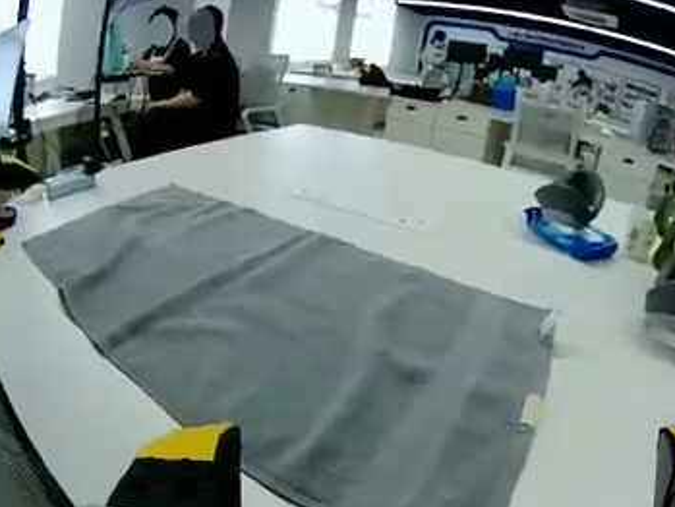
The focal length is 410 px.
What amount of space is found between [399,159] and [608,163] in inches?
78.49

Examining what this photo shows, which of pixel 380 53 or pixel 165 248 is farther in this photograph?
pixel 380 53

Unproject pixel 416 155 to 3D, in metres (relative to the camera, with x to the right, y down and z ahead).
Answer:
(0.220, -0.279, 1.123)

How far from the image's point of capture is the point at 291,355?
35.8cm

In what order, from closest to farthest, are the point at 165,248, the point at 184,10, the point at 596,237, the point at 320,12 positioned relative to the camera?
the point at 165,248, the point at 596,237, the point at 184,10, the point at 320,12

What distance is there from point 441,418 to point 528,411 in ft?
0.252

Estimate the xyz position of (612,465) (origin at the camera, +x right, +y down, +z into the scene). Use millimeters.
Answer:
(201, 170, 232)

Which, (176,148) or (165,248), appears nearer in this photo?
(165,248)

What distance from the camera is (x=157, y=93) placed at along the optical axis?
87.07 inches

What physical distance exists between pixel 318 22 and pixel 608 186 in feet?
16.350

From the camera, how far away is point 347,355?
1.187 feet

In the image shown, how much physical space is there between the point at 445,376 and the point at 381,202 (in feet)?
1.466

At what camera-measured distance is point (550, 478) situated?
0.763ft

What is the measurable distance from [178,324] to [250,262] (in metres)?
0.144

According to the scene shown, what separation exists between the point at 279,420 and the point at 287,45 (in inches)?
230.51

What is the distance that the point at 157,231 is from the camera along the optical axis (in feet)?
1.872

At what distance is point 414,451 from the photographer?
0.871 feet

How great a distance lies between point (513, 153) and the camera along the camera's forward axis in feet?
8.415

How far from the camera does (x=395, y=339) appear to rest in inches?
15.11

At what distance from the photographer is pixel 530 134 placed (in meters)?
2.477

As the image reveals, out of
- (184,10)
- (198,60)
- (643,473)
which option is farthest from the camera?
(184,10)

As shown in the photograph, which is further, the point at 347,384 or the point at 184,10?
the point at 184,10

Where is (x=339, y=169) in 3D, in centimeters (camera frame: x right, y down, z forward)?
(0.1, -19.0, 91.8)
